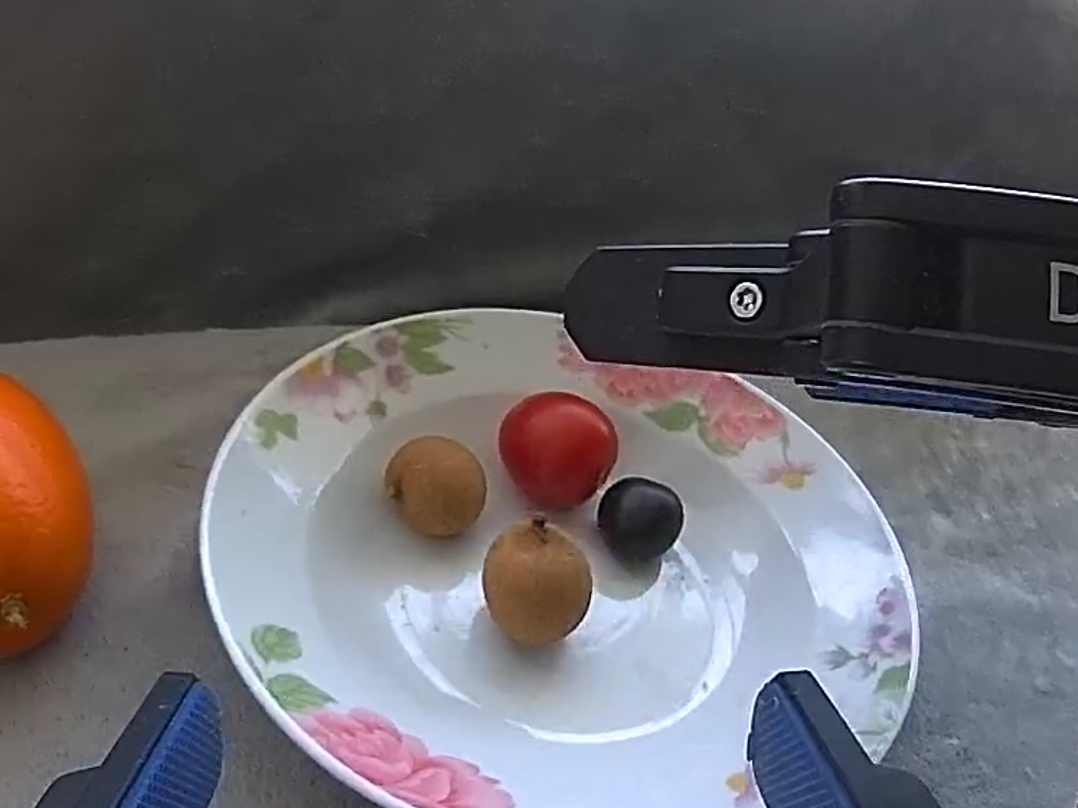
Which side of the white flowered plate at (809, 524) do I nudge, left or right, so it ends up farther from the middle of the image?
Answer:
Left.
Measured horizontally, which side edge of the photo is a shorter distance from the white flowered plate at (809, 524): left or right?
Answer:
Right.
